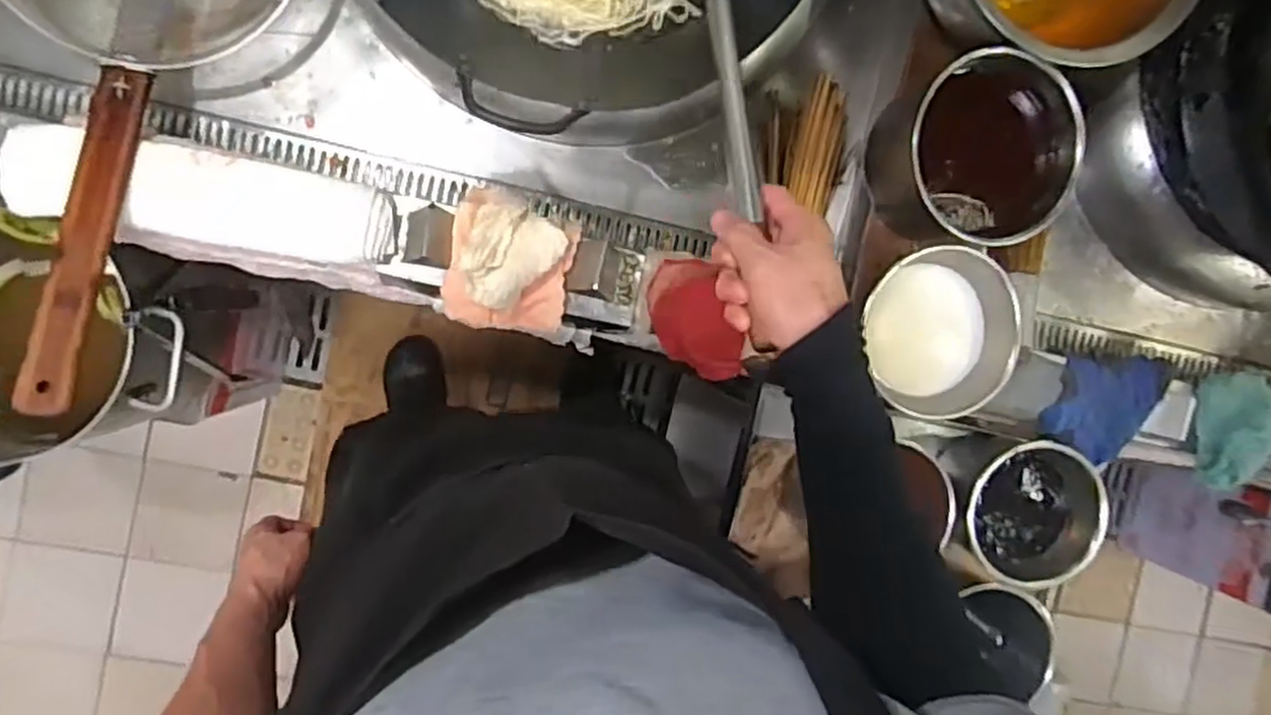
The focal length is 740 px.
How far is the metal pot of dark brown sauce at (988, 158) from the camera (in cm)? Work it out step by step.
Edge pixels: (865, 150), (1086, 150)
Physical size ~ 21.7 cm
Apparent size = 1086 - 865 = 221 px
Distance from the camera = focal length * physical size / apparent size = 740 * 21.7 / 221 = 72.7 cm
